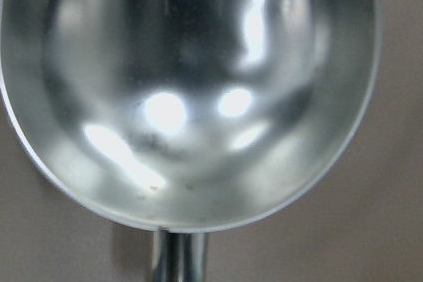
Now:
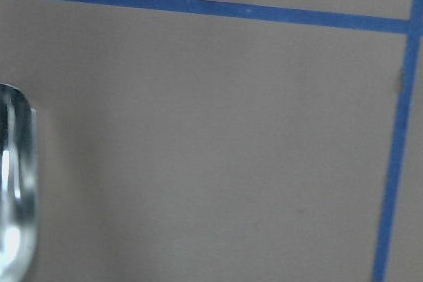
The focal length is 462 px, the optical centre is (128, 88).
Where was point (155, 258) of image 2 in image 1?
out of view
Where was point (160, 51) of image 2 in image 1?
out of view
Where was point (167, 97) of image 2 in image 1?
out of view
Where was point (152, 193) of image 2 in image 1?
out of view
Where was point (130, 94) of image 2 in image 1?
out of view
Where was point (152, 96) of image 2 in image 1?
out of view
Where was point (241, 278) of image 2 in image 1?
out of view
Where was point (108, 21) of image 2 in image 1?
out of view
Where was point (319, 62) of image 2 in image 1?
out of view
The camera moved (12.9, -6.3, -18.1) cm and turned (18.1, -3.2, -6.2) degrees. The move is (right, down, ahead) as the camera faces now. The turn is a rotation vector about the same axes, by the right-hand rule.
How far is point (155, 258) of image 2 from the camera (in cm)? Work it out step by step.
Same point in image 1: out of view, so can't triangulate
Depth ≈ 33.9 cm
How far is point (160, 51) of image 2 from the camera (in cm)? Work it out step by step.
Same point in image 1: out of view, so can't triangulate
Depth ≈ 33.0 cm
